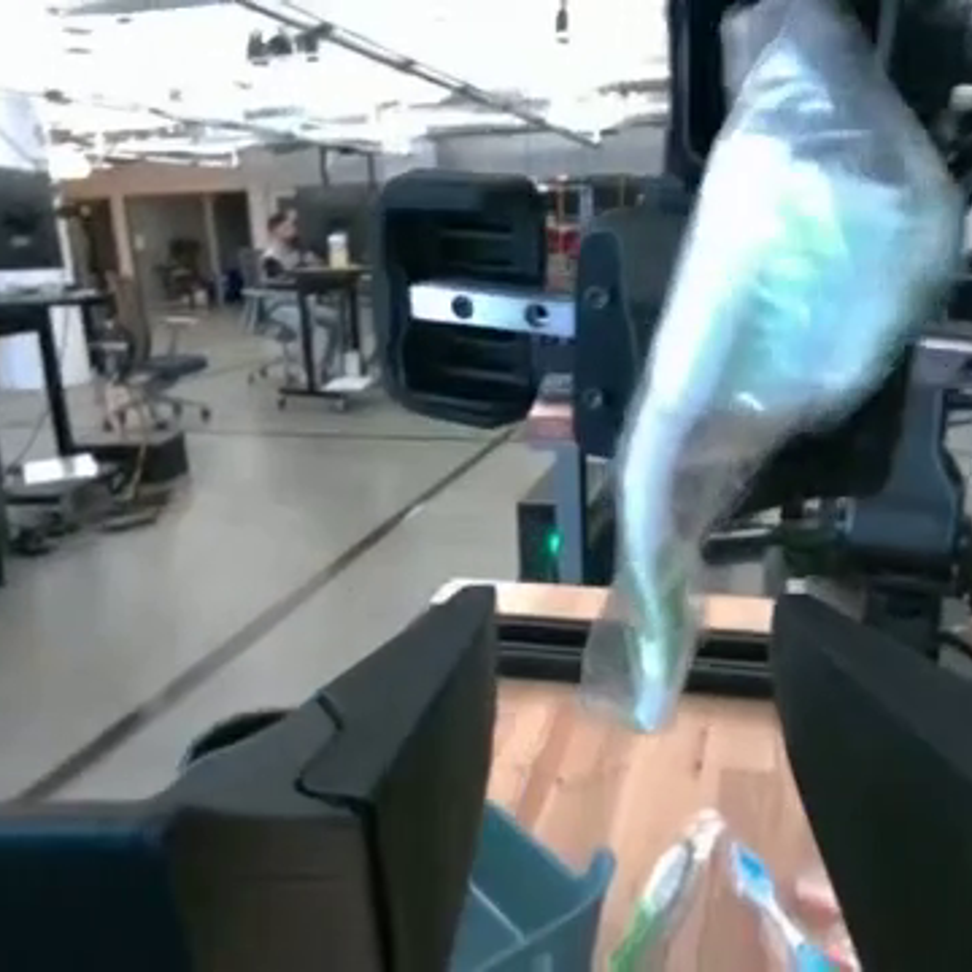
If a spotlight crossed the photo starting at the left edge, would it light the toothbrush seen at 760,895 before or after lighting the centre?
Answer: After
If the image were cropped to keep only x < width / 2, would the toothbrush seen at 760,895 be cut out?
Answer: Yes
